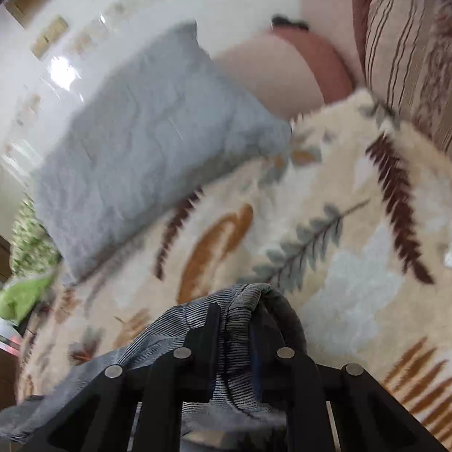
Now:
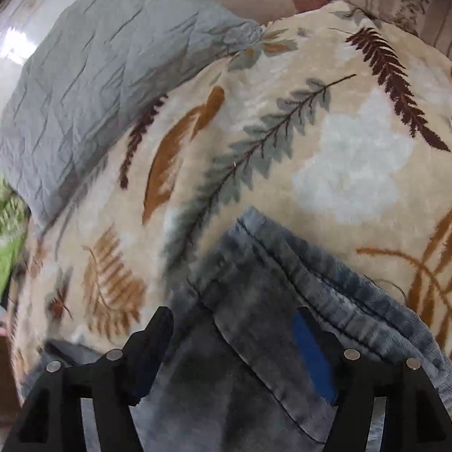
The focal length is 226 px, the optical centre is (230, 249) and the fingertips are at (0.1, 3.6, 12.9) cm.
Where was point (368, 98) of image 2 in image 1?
[374, 232]
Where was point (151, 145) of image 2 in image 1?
[185, 245]
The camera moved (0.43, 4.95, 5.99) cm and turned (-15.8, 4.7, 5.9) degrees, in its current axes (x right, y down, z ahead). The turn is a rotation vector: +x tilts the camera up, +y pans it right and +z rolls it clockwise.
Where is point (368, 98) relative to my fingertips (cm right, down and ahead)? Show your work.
Same point in image 1: (374, 232)
Lens distortion: too large to triangulate
Depth by eye ~ 14.6 cm
Right of the camera ~ 12.9 cm
Down from the camera ~ -14.1 cm
Offset = (right, down, depth) - fingertips = (12.9, -14.1, 14.6) - (0.1, 3.6, 12.9) = (12.8, -17.7, 1.7) cm
Between the fingers? no
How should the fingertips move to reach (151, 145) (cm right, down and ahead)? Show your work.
Same point in image 1: (185, 245)
Lens distortion: too large to triangulate
Depth by eye ~ 27.6 cm
Right of the camera ~ -11.0 cm
Down from the camera ~ -14.4 cm
Offset = (right, down, depth) - fingertips = (-11.0, -14.4, 27.6) - (0.1, 3.6, 12.9) = (-11.1, -18.0, 14.7) cm
Between the fingers? no
